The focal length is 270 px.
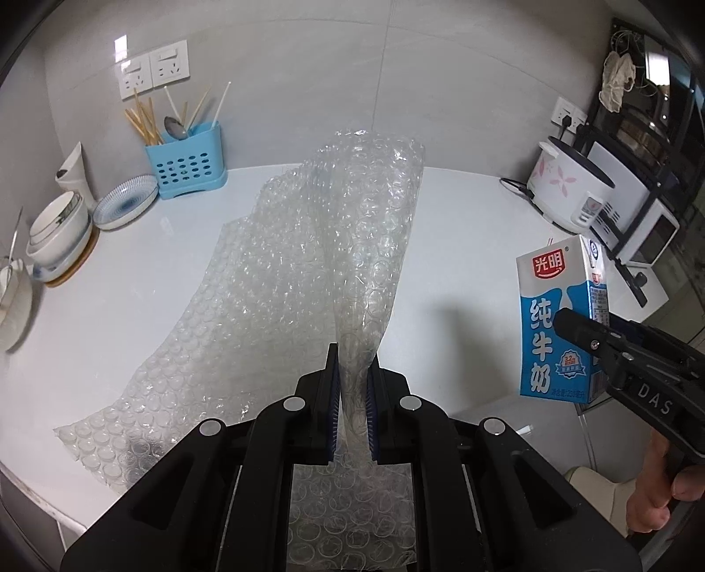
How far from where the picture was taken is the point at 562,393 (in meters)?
0.131

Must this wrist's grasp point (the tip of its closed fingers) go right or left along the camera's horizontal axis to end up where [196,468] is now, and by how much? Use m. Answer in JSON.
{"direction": "left", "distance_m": 0.038}

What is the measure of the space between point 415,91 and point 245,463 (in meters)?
0.639

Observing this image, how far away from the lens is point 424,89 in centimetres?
45.1

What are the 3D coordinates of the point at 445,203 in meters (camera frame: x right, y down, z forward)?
(0.201, -0.181, 0.525)

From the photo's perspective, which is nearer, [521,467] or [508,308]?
[521,467]

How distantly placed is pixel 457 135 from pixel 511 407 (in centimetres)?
59.9

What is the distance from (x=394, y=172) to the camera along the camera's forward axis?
0.116m

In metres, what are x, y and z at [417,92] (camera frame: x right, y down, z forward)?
(0.145, -0.423, 0.457)

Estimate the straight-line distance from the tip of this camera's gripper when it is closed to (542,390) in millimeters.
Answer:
144

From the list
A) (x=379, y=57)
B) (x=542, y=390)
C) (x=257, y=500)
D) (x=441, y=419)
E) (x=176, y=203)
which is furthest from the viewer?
(x=176, y=203)

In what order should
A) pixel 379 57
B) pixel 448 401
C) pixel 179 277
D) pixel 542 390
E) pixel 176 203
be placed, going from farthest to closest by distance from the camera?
pixel 176 203 > pixel 379 57 > pixel 179 277 > pixel 448 401 > pixel 542 390

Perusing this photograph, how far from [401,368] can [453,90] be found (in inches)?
22.91

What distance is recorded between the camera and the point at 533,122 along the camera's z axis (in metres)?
0.509

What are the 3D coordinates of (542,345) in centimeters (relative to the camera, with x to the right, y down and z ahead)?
(13.6, 3.9, 15.3)

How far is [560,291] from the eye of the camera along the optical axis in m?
0.142

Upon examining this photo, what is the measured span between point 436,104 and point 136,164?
71.3cm

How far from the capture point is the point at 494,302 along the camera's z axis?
0.376 metres

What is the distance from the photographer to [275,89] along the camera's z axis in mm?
413

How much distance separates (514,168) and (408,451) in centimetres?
84.9

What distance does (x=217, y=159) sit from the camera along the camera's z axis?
1.484 feet

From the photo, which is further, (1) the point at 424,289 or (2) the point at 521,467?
(1) the point at 424,289

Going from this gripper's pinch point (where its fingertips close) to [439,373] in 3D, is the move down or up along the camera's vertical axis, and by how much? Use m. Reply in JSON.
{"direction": "down", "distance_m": 0.066}

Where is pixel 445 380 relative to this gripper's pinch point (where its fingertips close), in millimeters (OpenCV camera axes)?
(114, 73, 166)

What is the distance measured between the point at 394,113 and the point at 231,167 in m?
0.385

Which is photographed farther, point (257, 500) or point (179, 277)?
point (179, 277)

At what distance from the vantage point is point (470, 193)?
57.1cm
